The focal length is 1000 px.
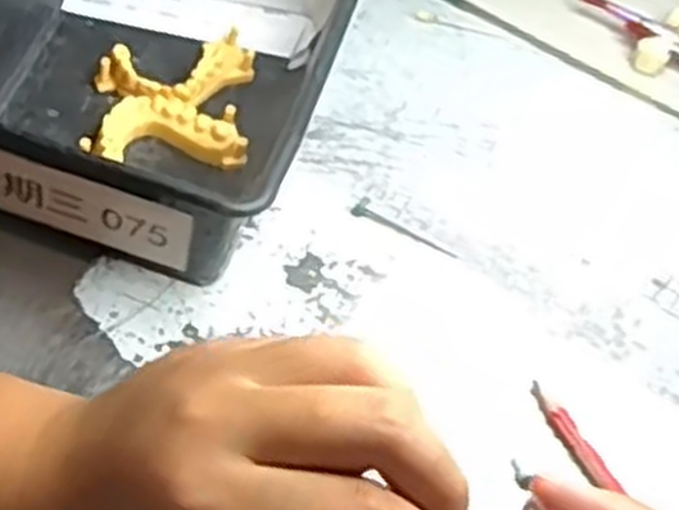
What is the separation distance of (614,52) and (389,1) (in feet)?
0.39

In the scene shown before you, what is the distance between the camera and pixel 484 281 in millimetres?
465

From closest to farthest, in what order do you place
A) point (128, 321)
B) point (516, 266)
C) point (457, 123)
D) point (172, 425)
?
point (172, 425)
point (128, 321)
point (516, 266)
point (457, 123)

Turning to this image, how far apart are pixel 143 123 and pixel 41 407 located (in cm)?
18.8

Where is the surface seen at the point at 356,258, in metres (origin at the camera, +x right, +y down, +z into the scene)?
(0.004, 0.002, 0.457)

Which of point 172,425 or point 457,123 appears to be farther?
point 457,123

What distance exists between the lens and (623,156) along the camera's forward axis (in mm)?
527

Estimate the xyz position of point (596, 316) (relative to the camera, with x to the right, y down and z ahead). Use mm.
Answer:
(101, 26, 464)

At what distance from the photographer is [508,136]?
522 millimetres

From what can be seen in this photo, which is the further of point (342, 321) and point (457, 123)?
point (457, 123)

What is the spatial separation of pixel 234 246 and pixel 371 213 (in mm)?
67

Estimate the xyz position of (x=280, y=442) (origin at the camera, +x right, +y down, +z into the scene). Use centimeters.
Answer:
(-1.6, 4.8, 26.0)

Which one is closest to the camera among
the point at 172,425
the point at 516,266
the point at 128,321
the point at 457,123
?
the point at 172,425

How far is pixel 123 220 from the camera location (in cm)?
40.3

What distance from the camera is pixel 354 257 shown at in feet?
1.50

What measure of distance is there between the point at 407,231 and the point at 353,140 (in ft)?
0.19

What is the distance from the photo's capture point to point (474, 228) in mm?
482

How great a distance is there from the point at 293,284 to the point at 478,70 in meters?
0.18

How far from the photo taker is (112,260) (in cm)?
42.8

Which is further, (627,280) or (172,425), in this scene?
(627,280)

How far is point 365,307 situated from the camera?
44.2 cm

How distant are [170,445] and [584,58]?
394mm

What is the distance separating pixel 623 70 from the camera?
22.87 inches
